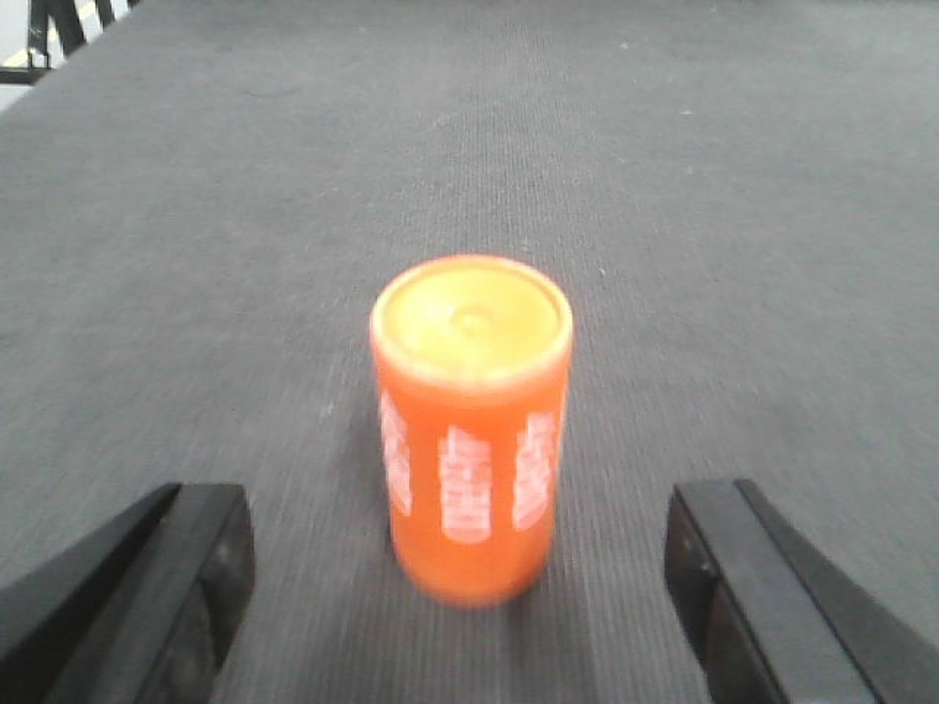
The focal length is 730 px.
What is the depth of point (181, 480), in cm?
21.3
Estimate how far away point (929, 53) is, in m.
0.530
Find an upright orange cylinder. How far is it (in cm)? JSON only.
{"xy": [470, 426], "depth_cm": 14.7}
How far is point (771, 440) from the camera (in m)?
0.233
